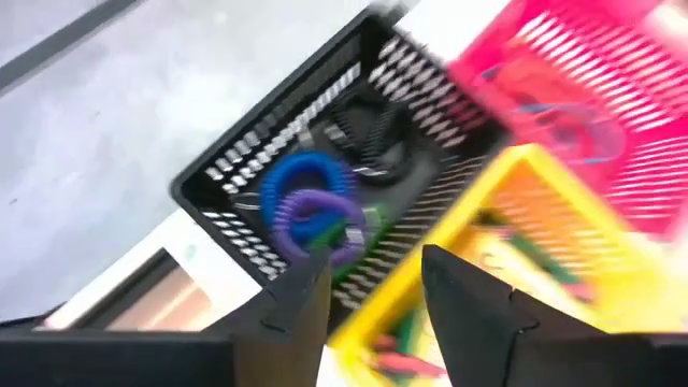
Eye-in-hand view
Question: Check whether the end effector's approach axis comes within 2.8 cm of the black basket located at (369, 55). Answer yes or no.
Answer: no

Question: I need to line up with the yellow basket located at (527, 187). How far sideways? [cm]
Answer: About 9.3 cm to the right.

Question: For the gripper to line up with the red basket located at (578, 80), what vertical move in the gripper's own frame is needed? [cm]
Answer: Go 5.0 cm up.

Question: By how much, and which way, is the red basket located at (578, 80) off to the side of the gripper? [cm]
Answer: It's 15.0 cm to the right.

